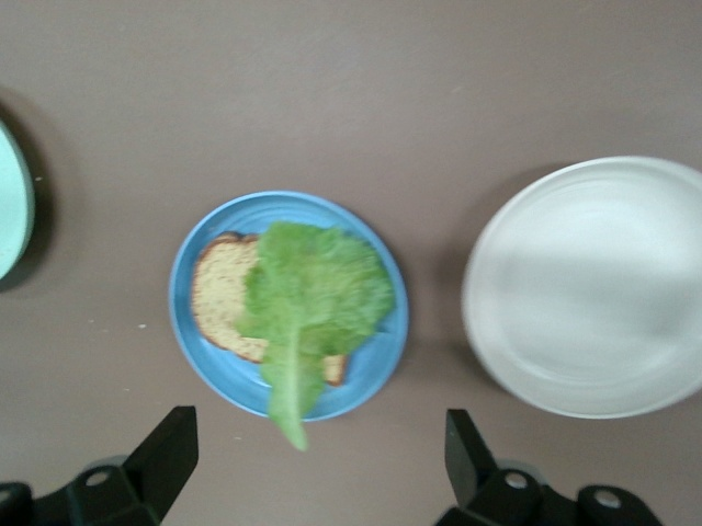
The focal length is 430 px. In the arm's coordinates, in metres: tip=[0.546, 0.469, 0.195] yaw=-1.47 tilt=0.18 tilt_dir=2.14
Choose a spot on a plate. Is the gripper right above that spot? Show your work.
Plate: at (378, 378)
Going straight down, the gripper lands at: (371, 300)
Gap right in the picture ≈ 0.005 m
Gap up in the picture ≈ -0.070 m
Picture right, in the arm's axes = (cos(yaw), sin(yaw)) = (cos(-1.47), sin(-1.47)) = (0.101, -0.995)
Picture up, in the arm's axes = (-sin(yaw), cos(yaw)) = (0.995, 0.101)
Move = gap right × picture right + gap up × picture up = 0.005 × (0.101, -0.995) + (-0.070) × (0.995, 0.101) = (-0.069, -0.012) m
Goal = tip + move = (0.546, 0.469) + (-0.069, -0.012) = (0.477, 0.457) m
Distance to move = √((-0.069)² + (-0.012)²) = 0.070 m
Lined up (within 0.02 m)? 0.070 ≥ 0.02, so no
